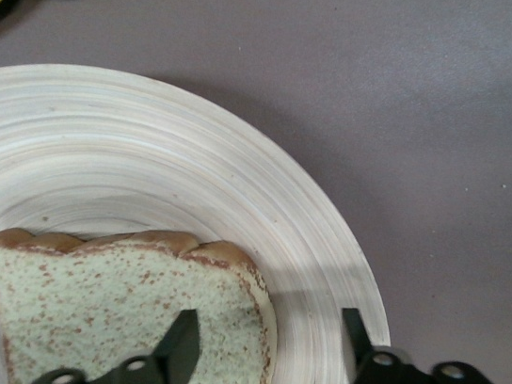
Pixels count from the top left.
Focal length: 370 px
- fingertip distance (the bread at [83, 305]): 9.5 cm
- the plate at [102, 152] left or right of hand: Left
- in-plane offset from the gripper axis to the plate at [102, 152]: Left: 7.9 cm, up: 7.7 cm
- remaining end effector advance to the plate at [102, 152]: 1.6 cm
